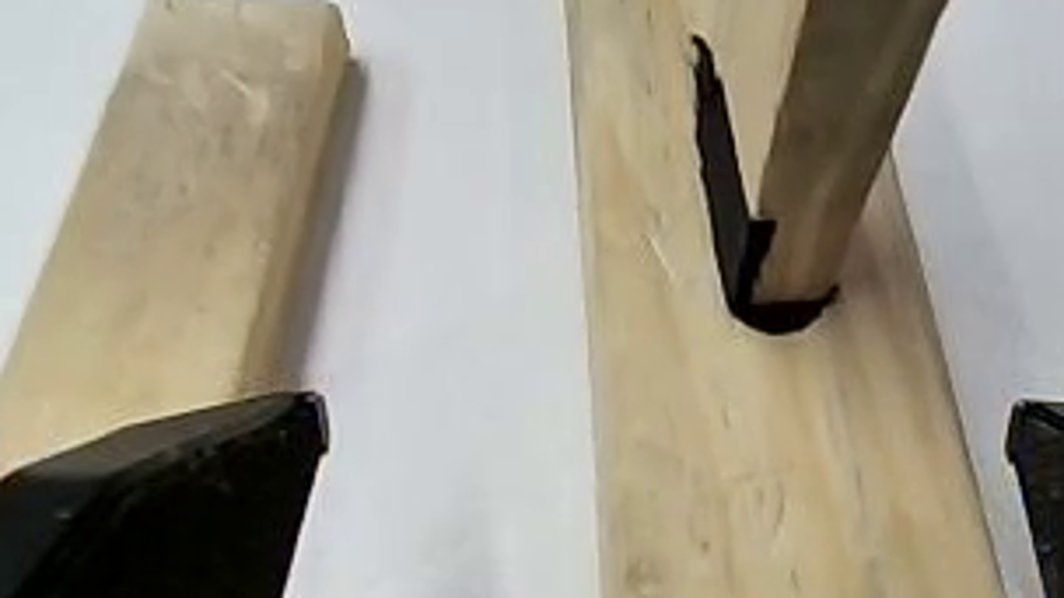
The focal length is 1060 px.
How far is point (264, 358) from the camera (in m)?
0.119
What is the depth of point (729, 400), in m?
0.110
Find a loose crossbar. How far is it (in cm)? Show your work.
Location: (173, 246)
Edge pixels: (58, 228), (298, 324)
Size in the image = sqrt((298 - 58)^2 + (324 - 228)^2) = 258 px
Physical size ≈ 2.9 cm
Depth = focal length * physical size / size in the image = 1060 * 2.9 / 258 = 11.9 cm
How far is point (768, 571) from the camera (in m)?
0.101
